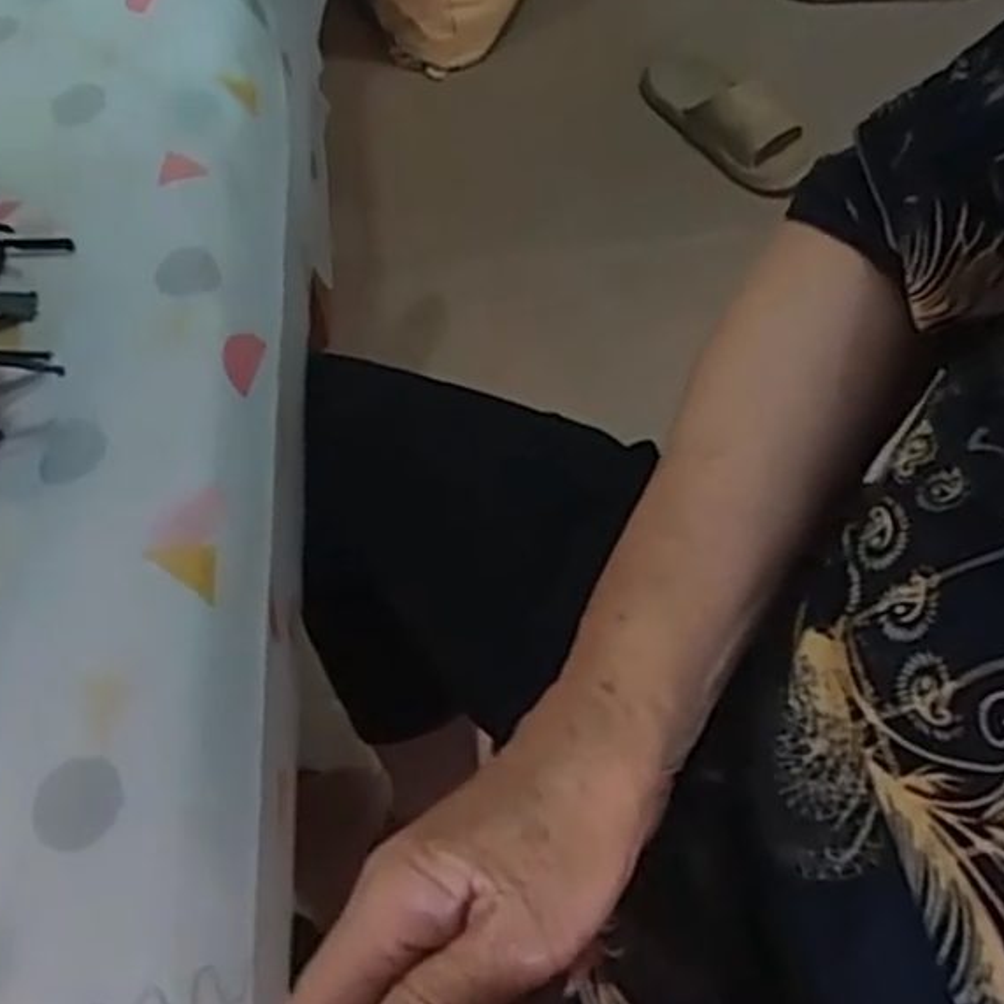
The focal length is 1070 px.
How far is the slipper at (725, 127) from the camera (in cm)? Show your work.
Opposite edges: (653, 61), (796, 184)
Real size across the view ≈ 23.4 cm
Size in the image = sqrt((796 - 653)^2 + (184 - 61)^2) = 189 px
Depth = focal length * real size / size in the image = 1070 * 23.4 / 189 = 132.5 cm
